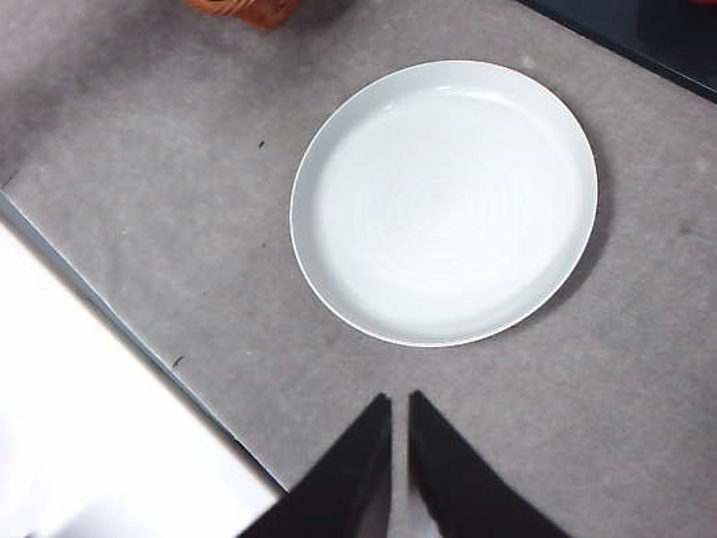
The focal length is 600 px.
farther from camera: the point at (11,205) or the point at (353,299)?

It's the point at (11,205).

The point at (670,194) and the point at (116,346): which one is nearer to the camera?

The point at (670,194) is closer.

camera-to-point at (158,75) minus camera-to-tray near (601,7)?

100 mm behind.

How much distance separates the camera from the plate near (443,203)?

About 373 mm.

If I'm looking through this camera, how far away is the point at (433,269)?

Close to 361 mm.

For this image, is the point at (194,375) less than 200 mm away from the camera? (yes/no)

No.

